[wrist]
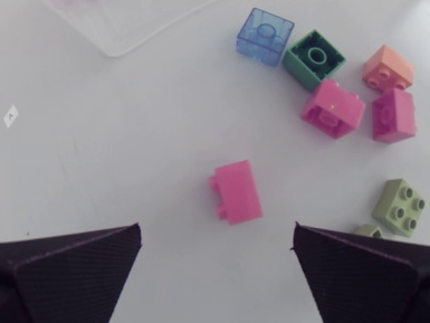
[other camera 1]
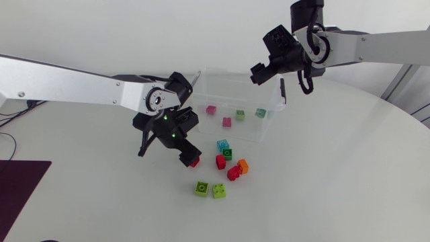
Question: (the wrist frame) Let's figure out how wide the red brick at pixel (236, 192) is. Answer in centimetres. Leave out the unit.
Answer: 2.0

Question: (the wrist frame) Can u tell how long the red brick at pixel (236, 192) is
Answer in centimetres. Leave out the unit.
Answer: 3.1

